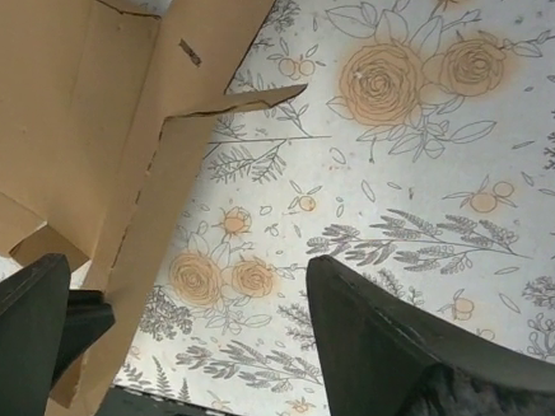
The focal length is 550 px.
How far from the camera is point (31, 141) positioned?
36.3 centimetres

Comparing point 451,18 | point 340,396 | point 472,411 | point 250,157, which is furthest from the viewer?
point 250,157

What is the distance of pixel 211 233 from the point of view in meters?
0.348

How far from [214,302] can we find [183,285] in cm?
2.4

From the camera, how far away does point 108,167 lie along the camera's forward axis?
350 millimetres

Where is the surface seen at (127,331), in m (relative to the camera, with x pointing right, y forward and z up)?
(-0.075, 0.270, -0.062)

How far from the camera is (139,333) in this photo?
40.2 cm

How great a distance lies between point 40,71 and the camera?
341 mm

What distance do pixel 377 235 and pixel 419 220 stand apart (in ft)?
0.079

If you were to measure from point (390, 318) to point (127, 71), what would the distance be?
26.7 cm

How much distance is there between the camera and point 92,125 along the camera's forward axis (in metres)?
0.343

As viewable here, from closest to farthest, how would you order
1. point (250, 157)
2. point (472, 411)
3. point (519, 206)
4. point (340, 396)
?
point (472, 411) → point (340, 396) → point (519, 206) → point (250, 157)

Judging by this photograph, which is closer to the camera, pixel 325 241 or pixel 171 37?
pixel 171 37

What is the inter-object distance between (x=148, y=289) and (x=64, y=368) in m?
0.056

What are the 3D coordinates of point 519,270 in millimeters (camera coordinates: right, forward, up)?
(120, 300, -31)

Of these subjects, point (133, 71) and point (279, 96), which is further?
point (133, 71)

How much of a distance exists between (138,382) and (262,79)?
0.851ft

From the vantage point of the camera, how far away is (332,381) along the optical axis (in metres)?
0.130

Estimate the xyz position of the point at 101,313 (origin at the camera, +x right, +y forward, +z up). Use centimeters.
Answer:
(-7.7, 23.3, -4.6)

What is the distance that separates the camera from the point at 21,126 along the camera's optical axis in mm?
361

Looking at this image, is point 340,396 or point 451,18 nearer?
point 340,396

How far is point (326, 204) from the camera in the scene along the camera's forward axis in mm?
318

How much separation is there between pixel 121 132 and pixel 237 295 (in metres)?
0.129
